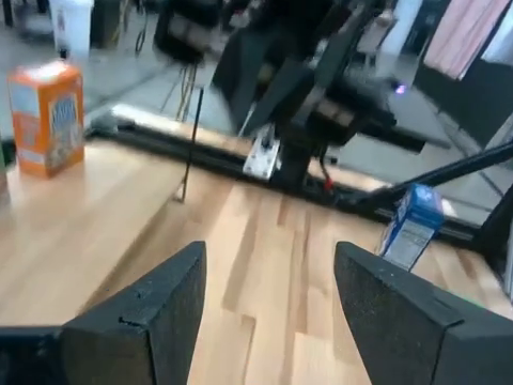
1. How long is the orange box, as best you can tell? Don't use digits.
five inches
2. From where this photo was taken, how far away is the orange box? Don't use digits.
fifteen inches
